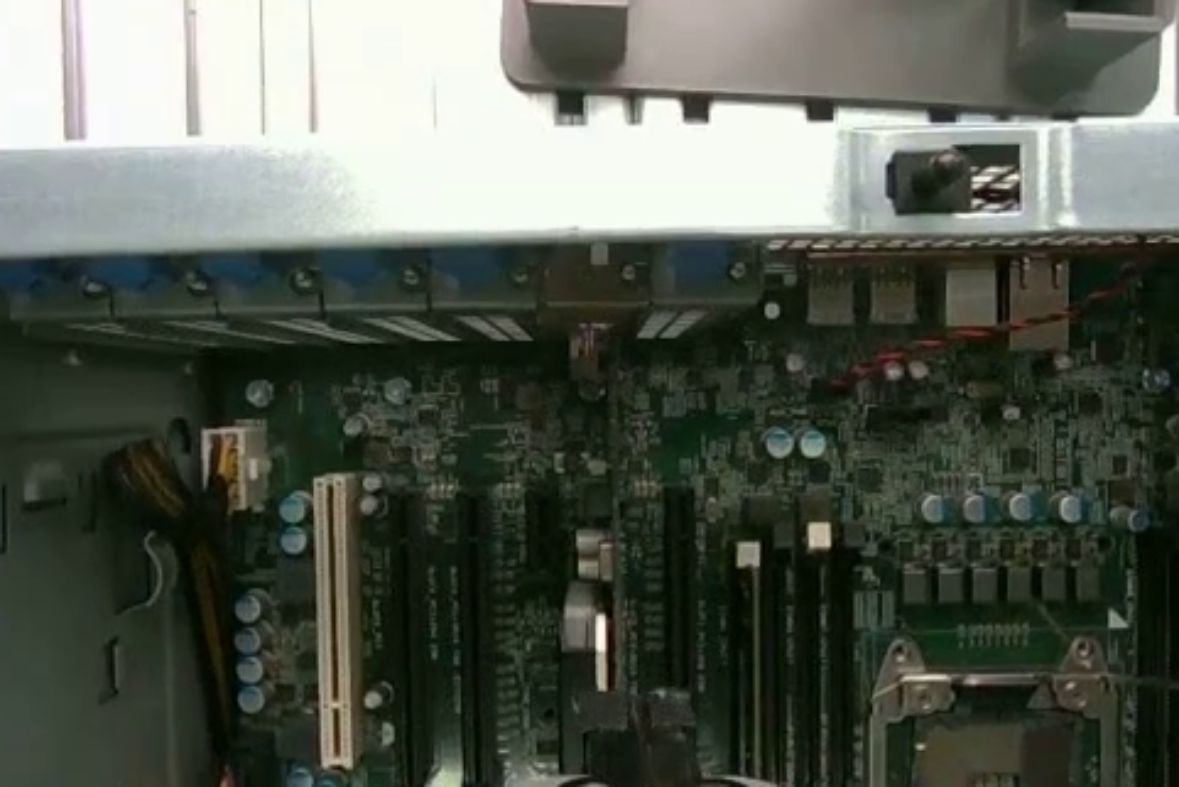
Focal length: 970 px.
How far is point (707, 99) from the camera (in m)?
0.307
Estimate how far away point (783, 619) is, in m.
0.290
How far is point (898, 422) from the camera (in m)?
0.291
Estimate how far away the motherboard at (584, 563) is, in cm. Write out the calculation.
Actual size ≈ 27.6 cm
Edges: (236, 563), (1143, 563)
Size in pixels = 1143 - 236 = 907 px
Distance from the camera = focal length * actual size / size in pixels = 970 * 27.6 / 907 = 29.5 cm
